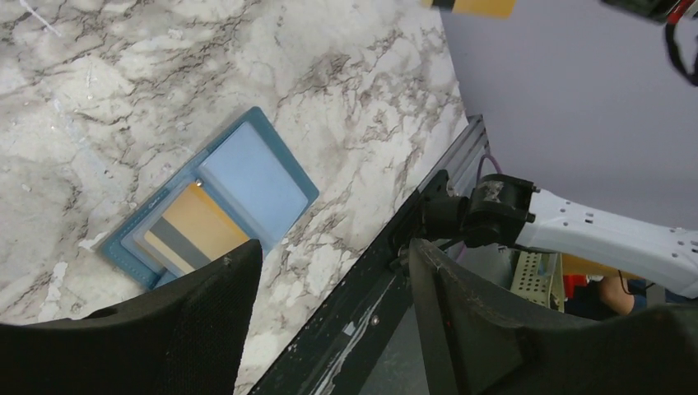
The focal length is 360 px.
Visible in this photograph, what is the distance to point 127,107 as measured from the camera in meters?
0.23

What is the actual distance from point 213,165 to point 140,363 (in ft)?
0.74

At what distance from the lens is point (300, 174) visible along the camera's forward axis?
0.33m

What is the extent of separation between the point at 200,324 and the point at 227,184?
20.6 cm

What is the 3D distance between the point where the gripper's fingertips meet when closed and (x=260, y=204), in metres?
0.17

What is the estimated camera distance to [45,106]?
0.20 m

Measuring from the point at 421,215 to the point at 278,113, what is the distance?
0.879 feet

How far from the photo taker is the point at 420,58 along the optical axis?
0.55 metres

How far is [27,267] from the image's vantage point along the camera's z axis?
0.20m

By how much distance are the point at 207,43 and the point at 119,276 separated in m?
0.18

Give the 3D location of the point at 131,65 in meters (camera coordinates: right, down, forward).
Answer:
(-0.149, -0.092, 0.238)

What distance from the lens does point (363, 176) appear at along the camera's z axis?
1.421 feet

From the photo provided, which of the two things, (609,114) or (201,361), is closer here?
(201,361)

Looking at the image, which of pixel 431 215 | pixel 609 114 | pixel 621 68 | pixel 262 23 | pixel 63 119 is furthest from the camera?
pixel 609 114

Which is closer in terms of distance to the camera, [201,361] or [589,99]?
[201,361]

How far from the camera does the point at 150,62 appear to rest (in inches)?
9.72

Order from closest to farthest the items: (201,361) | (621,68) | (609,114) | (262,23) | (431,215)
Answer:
1. (201,361)
2. (262,23)
3. (431,215)
4. (621,68)
5. (609,114)

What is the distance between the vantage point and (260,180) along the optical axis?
30.0 centimetres

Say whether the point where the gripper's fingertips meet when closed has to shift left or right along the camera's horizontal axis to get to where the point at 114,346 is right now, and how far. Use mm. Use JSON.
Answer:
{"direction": "left", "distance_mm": 30}

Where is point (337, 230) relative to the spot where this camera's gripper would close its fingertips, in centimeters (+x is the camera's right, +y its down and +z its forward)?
(-0.9, 1.3, 24.6)

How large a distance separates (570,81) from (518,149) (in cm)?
15.8

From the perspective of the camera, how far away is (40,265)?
0.20 m

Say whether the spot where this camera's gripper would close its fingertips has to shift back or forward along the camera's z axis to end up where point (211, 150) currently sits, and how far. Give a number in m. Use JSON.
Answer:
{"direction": "forward", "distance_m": 0.125}

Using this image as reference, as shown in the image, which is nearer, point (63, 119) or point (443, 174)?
point (63, 119)

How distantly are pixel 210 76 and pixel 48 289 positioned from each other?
0.18 metres

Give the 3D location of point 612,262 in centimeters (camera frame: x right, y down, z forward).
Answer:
(30.1, 7.0, 40.8)

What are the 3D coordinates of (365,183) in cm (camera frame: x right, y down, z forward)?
(1.6, -2.3, 43.7)
